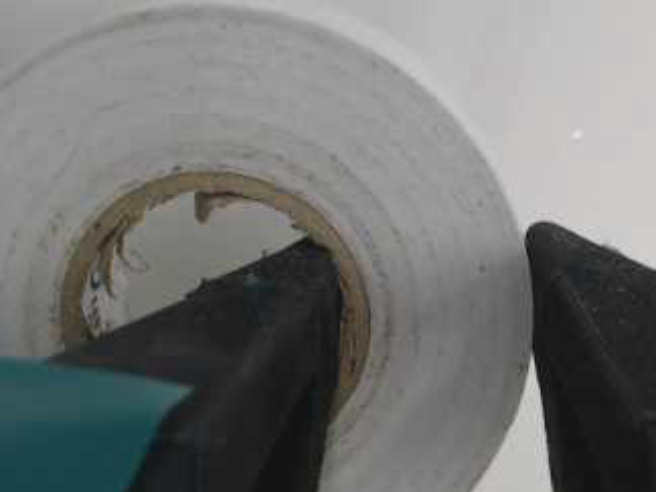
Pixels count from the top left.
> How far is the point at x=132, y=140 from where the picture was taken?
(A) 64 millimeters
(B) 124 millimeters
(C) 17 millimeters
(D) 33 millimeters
(B)
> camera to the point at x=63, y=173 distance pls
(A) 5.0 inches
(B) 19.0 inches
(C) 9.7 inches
(A)
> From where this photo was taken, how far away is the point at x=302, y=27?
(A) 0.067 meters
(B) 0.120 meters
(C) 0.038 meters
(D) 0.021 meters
(B)
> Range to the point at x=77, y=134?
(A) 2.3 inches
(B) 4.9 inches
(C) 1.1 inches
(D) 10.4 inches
(B)
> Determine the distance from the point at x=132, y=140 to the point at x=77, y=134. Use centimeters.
0.5 centimeters
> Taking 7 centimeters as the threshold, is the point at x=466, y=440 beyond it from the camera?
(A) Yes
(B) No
(A)
